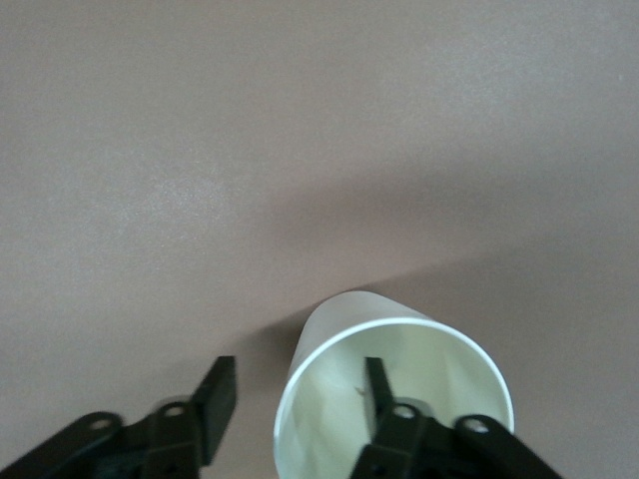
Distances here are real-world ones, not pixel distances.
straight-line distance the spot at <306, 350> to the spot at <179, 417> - 44mm
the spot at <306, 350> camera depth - 134mm
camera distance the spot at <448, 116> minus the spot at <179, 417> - 82mm
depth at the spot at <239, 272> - 196mm
